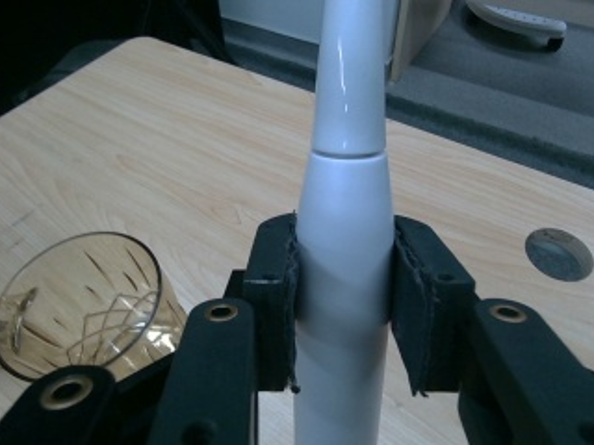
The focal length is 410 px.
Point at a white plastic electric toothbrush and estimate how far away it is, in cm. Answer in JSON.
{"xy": [346, 186], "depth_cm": 8.0}
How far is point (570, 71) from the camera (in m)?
1.413
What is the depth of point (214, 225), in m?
0.338
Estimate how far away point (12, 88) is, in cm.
132.8
